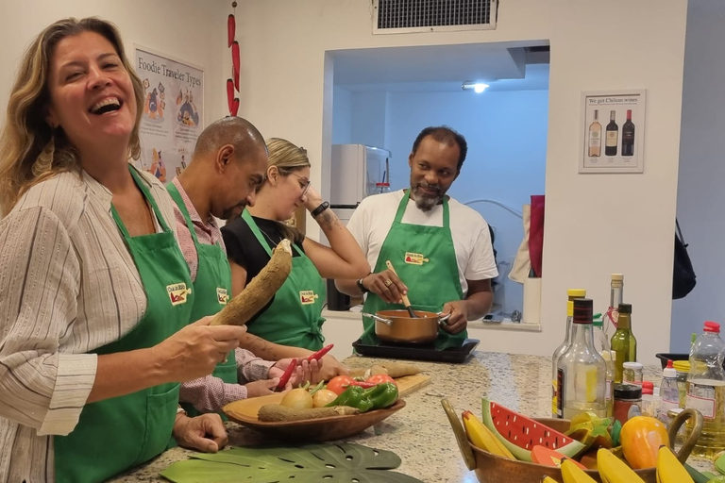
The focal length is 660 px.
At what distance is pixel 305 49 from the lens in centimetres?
372

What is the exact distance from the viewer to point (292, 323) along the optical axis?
77.2 inches

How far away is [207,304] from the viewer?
1.51 meters

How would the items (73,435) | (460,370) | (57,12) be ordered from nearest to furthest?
(73,435)
(460,370)
(57,12)

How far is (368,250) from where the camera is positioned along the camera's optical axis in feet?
9.57

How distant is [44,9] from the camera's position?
2666mm

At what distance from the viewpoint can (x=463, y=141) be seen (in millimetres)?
2893

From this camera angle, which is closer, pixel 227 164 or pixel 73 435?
pixel 73 435

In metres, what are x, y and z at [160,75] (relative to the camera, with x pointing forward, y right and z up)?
(3.36, -1.03, 0.85)

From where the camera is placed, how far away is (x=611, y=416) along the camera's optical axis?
1.36 metres

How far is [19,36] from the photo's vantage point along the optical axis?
255 cm

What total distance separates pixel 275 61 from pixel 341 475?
3.04 meters

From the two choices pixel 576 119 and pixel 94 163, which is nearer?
pixel 94 163

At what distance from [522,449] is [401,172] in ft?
17.2

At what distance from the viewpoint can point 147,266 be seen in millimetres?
1146

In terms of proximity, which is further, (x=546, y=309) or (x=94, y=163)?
(x=546, y=309)

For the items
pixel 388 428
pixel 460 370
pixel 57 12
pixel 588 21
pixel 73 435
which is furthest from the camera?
pixel 588 21

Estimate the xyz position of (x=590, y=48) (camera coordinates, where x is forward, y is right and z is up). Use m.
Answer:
(3.27, 1.13, 0.96)

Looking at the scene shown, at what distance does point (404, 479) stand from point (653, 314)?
8.19ft

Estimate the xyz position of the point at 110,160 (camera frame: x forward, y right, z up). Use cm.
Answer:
(118, -45, 14)

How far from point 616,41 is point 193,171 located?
242 cm

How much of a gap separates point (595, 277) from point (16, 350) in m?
2.87

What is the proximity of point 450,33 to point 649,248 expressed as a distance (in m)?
1.50
